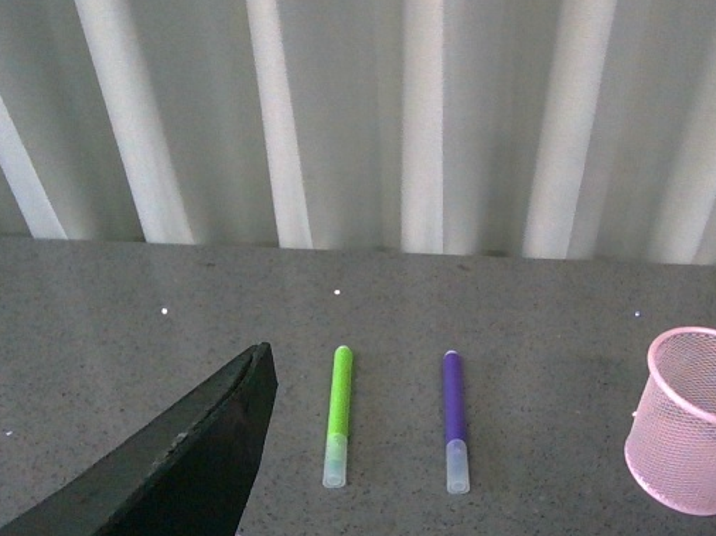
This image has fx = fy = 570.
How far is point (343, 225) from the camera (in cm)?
66.2
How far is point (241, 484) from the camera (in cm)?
8.8
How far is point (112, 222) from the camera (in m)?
0.686
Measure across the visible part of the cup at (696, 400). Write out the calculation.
Real size ≈ 12.9 cm
Edges: (675, 510), (711, 328)
Size in the image = sqrt((711 - 675)^2 + (510 - 328)^2) = 186 px
